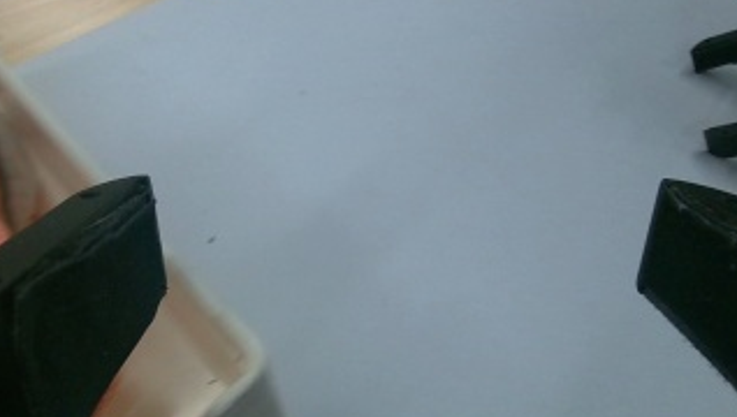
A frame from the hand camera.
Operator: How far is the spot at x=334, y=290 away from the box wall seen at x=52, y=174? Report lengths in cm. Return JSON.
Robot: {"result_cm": 14.4}
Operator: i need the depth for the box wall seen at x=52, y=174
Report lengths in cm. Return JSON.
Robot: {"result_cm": 23.3}
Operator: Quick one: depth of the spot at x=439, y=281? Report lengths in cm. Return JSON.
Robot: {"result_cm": 26.4}
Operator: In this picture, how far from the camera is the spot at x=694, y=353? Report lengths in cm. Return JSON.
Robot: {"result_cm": 25.8}
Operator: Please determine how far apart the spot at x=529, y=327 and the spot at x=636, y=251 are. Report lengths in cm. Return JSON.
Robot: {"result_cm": 8.5}
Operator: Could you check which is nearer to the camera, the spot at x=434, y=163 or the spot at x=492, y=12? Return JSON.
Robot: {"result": "spot at x=434, y=163"}
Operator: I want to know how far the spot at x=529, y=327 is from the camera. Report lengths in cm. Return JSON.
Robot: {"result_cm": 25.6}
